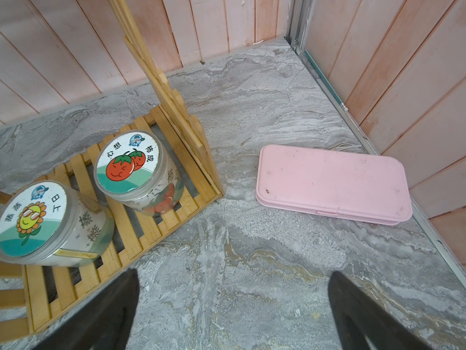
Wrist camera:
my fingertips and the pink case at (354, 186), less than 430 millimeters apart?
Answer: Yes.
